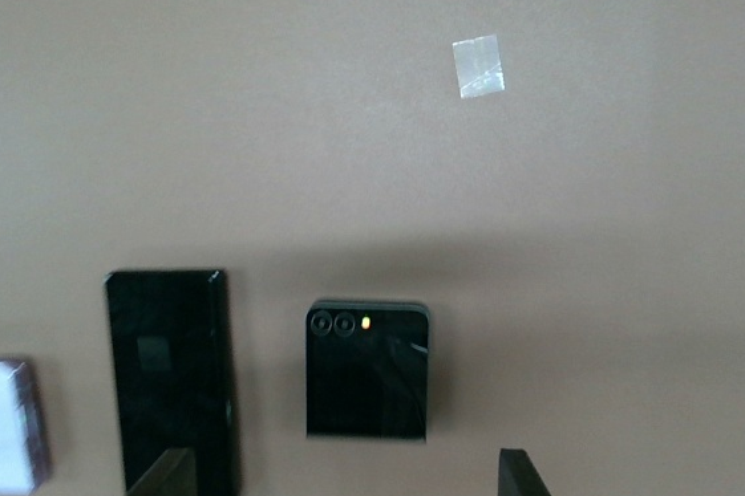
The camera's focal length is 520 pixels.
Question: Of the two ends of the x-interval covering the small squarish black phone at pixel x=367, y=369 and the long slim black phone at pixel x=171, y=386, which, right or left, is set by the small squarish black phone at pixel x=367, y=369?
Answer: Right.

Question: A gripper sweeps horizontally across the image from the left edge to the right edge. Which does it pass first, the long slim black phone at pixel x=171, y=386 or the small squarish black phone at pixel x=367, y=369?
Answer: The long slim black phone.

